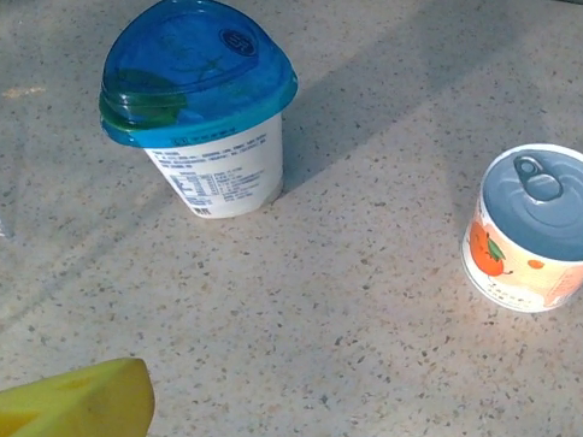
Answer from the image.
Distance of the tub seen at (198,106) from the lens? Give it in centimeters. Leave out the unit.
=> 22.1
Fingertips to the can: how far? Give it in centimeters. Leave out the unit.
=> 16.7
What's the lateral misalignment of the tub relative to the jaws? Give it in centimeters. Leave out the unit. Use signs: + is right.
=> -7.9
